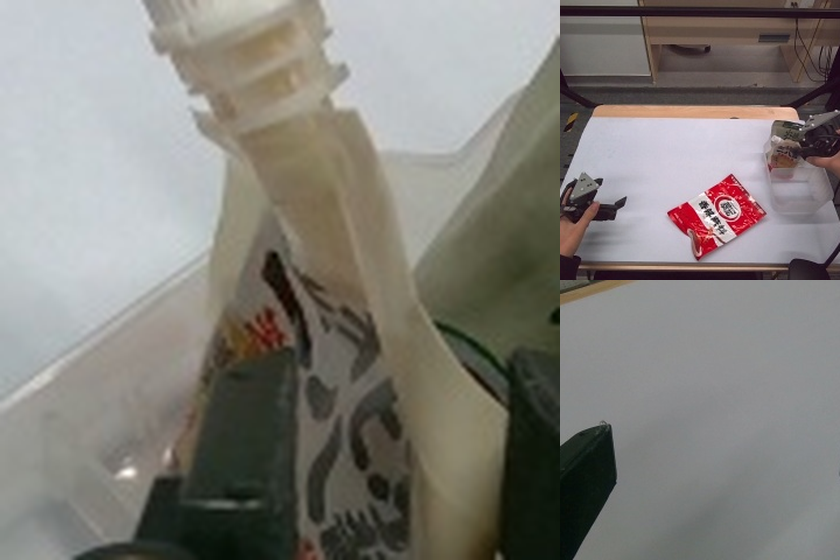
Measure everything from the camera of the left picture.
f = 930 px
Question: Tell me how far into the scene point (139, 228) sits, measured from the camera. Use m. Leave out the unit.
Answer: 0.260

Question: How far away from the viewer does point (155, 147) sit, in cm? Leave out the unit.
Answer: 27.1

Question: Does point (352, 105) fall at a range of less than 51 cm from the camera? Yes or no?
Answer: Yes

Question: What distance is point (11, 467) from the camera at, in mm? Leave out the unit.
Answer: 227

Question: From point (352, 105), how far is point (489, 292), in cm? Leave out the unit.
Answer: 11.1

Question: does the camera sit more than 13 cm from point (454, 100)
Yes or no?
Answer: Yes

